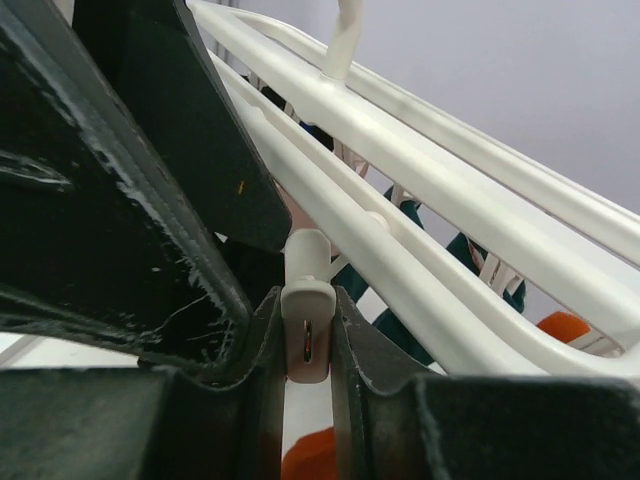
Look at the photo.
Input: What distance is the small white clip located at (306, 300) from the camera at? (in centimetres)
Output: ~11.0cm
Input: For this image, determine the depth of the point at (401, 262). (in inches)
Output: ~4.9in
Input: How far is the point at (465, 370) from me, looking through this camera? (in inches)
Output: ~4.3in
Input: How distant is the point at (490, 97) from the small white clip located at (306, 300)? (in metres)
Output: ~0.399m
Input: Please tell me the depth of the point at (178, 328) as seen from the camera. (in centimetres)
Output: ~6.0cm
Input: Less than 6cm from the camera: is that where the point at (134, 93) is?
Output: no
